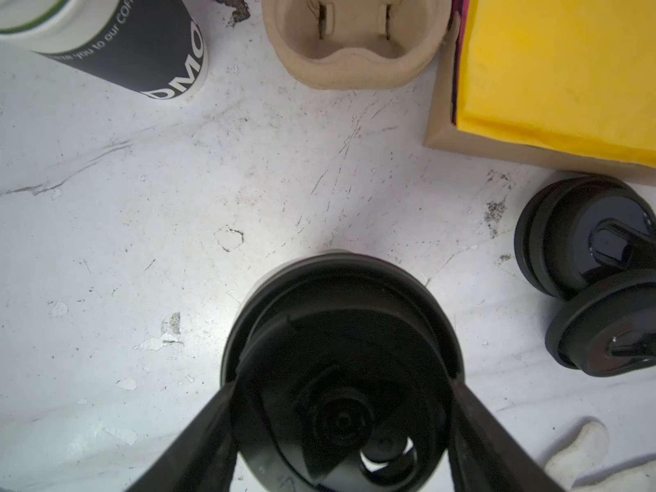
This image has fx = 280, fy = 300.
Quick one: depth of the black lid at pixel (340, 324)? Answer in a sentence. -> Its depth is about 0.079 m.
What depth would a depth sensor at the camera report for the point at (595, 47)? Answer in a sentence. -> The point at (595, 47) sits about 0.148 m away.
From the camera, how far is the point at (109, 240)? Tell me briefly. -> Estimated at 0.242 m.
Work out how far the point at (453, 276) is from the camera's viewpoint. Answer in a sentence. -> It's about 0.223 m away.
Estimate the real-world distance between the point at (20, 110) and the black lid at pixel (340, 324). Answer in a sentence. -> I'd say 0.323 m.
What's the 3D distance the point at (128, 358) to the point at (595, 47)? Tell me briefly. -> About 0.397 m, straight-line.
